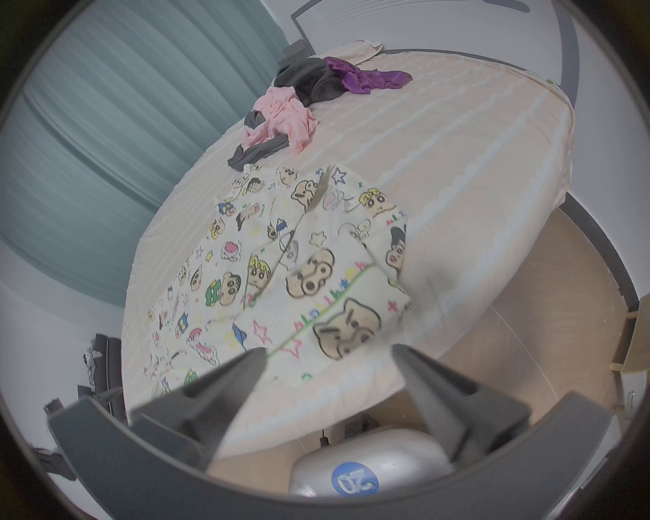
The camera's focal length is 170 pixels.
**What's the camera's distance to pixel (x=312, y=291)?
Options: 59.4 centimetres | 7.5 centimetres | 29.8 centimetres | 15.0 centimetres**
15.0 centimetres

**How far is pixel (x=318, y=278) from where the picture was taken?
Options: 15.1 centimetres | 25.1 centimetres | 9.1 centimetres**
15.1 centimetres

**Guess how far pixel (x=428, y=329) is from the lens.
Options: 13.5 centimetres | 27.3 centimetres**
13.5 centimetres

**In terms of depth, which comes first from the camera: pixel (x=206, y=288) or pixel (x=336, y=366)?
Options: pixel (x=336, y=366) | pixel (x=206, y=288)**
pixel (x=336, y=366)

**Give me the depth of pixel (x=340, y=344).
Options: 13.2 centimetres | 8.8 centimetres**
13.2 centimetres

**From this vantage point, how far off is pixel (x=185, y=324)?
Options: 15.0 centimetres | 26.9 centimetres**
26.9 centimetres

